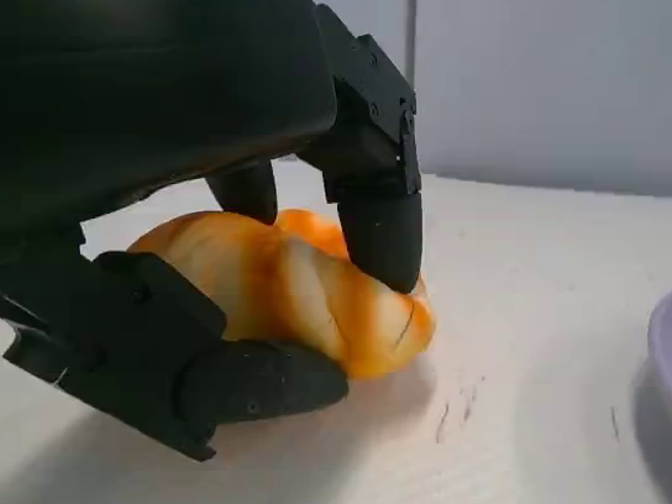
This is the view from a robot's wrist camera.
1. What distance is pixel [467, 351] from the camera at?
It's about 20.2 centimeters away.
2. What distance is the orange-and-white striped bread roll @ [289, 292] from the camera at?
It's about 12.4 centimeters away.
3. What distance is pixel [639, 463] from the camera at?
It's about 14.4 centimeters away.
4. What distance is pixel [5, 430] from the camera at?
It's about 16.4 centimeters away.
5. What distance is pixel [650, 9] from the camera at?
It's about 34.5 centimeters away.
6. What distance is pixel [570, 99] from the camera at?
It's about 38.8 centimeters away.
